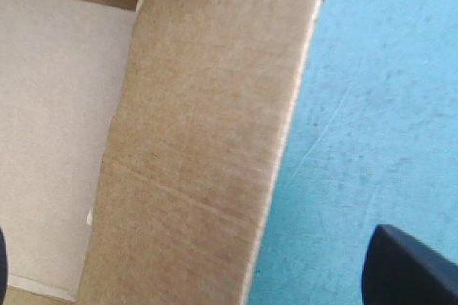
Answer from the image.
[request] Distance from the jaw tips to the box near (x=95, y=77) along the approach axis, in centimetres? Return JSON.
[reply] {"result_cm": 17.6}
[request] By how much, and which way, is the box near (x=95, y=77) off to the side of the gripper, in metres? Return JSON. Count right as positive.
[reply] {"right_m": -0.053}
